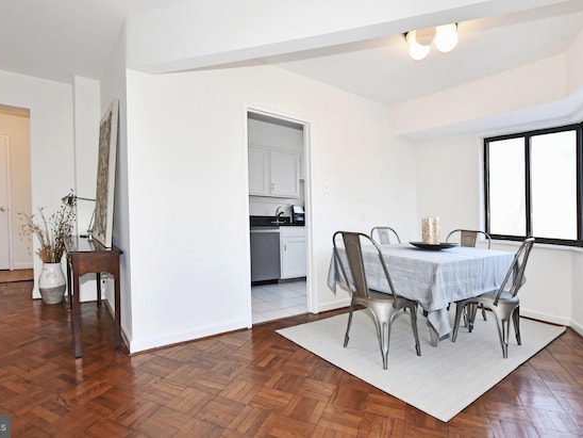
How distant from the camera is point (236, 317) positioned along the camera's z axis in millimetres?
2959

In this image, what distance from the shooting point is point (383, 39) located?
2.63 m

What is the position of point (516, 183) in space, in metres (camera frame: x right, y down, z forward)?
(2.58, -0.40, 3.80)

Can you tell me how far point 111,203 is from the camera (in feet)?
8.89

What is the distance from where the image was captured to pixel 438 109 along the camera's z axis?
151 inches

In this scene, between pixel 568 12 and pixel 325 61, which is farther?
pixel 325 61

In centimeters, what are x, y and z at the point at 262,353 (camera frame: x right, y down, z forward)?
(-23, 104, 248)

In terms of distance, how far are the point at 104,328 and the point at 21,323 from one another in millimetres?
840

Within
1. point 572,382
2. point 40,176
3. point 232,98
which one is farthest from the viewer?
point 40,176

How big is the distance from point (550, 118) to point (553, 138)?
241mm

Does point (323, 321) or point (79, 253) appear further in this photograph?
point (323, 321)

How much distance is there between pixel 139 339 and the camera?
2451 mm

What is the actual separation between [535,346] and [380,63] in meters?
2.77

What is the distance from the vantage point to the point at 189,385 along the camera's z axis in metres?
1.99

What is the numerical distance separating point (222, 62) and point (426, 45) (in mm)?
1547

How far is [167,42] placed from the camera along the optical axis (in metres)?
2.28

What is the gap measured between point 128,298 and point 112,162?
1.18 metres

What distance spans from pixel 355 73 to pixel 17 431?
12.0 ft

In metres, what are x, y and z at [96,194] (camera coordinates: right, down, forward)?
(-2.25, -0.28, 3.63)

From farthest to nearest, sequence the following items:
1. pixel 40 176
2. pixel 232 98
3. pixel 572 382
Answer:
pixel 40 176, pixel 232 98, pixel 572 382

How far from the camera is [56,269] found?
3.68m

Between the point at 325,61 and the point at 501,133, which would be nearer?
the point at 325,61

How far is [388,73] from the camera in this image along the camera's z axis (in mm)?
3308
